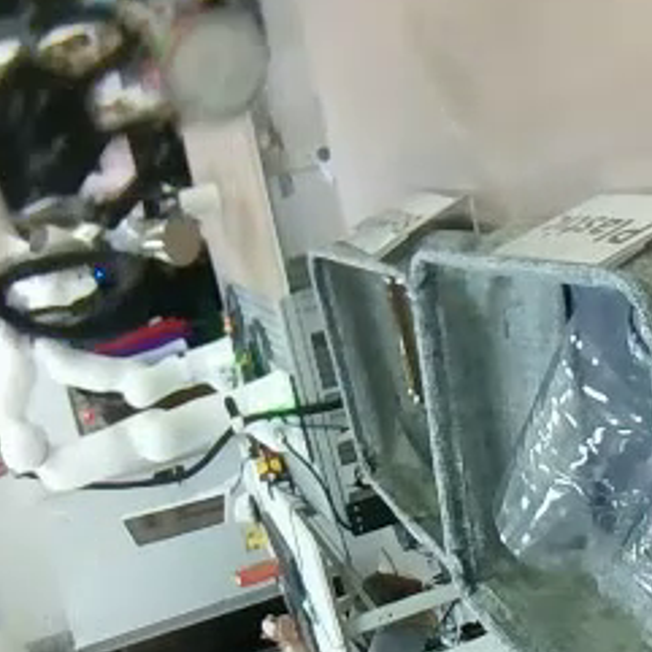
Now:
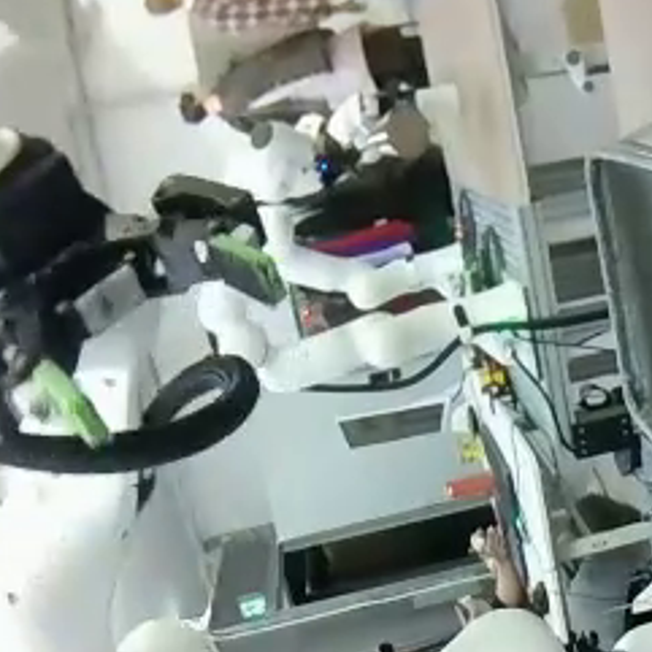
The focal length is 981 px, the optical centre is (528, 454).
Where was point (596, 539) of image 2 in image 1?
[382, 612]
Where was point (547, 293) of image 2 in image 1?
[313, 380]
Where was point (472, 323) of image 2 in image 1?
[242, 413]
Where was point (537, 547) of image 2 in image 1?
[324, 626]
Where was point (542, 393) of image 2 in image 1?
[316, 477]
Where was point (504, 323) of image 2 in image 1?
[273, 410]
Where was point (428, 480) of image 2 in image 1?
[217, 573]
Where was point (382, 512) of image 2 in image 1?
[177, 610]
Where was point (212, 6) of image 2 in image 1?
out of view
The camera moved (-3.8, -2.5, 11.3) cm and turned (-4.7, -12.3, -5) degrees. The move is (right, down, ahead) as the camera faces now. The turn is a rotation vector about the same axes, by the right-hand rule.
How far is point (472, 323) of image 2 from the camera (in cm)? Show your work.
In image 1: (242, 413)
Lens distortion: too large to triangulate
Depth by eye: about 230.1 cm
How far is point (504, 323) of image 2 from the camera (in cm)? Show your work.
In image 1: (273, 410)
Lens distortion: small
With the camera's turn undone = (273, 410) rotated by (4.7, 12.3, 5) degrees = (496, 319)
Disparity in x = 496 - 504 = -8 px, too small to triangulate
Depth by eye: about 219.1 cm
